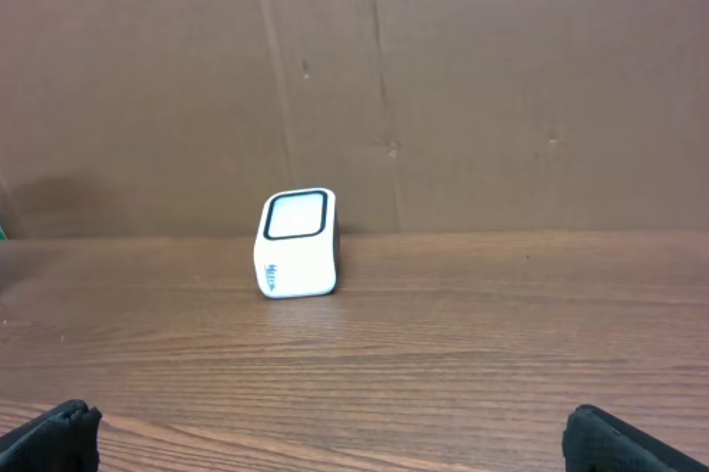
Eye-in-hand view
> How far left/right must the TCP travel to sit in line with the small white box-shaped plastic scanner (inches)?
2.1 in to the left.
> how much further does the gripper need to advance to be level with the small white box-shaped plastic scanner
Give it in inches.
Something like 16.6 in.
